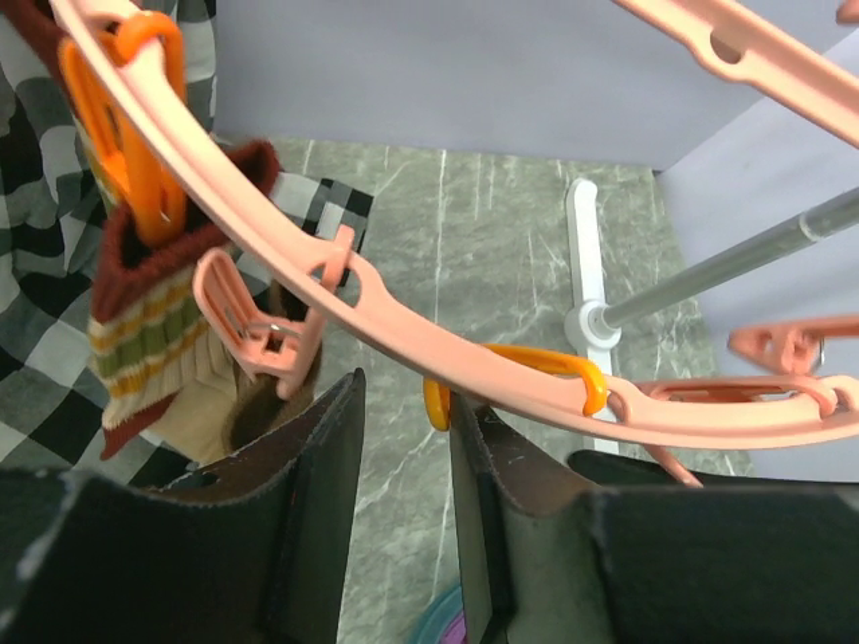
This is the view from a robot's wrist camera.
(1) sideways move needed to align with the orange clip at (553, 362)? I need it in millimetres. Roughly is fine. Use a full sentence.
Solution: To be in line with the orange clip at (553, 362), the fingertips should slide 36 millimetres right.
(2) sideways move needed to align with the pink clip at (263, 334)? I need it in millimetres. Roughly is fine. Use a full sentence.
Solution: To be in line with the pink clip at (263, 334), the fingertips should slide 37 millimetres left.
